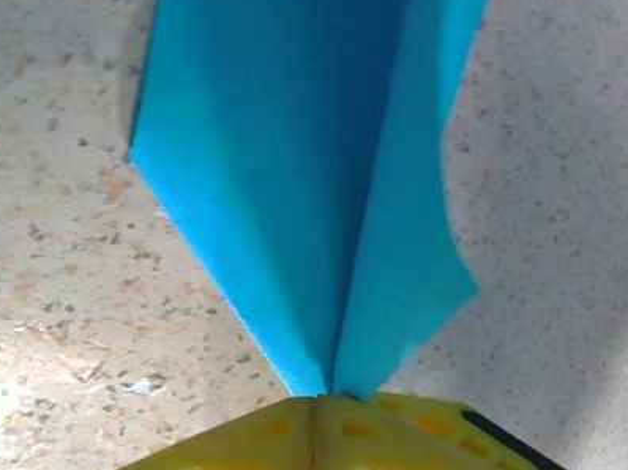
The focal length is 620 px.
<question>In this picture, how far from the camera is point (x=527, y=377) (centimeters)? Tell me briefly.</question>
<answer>From where the picture was taken, point (x=527, y=377) is about 28.3 cm away.</answer>
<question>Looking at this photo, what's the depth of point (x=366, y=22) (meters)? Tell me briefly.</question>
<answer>From the lens, point (x=366, y=22) is about 0.147 m away.</answer>
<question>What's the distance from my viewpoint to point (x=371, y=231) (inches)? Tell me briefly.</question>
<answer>Point (x=371, y=231) is at a depth of 7.1 in.</answer>
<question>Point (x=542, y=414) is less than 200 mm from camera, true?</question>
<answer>No</answer>
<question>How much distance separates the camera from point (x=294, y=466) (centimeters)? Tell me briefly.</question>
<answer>Seen from the camera, point (x=294, y=466) lies at a depth of 7.1 cm.</answer>
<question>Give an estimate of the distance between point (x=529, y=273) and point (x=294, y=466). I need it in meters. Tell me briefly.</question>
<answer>Taking depth into account, point (x=529, y=273) and point (x=294, y=466) are 0.200 m apart.</answer>
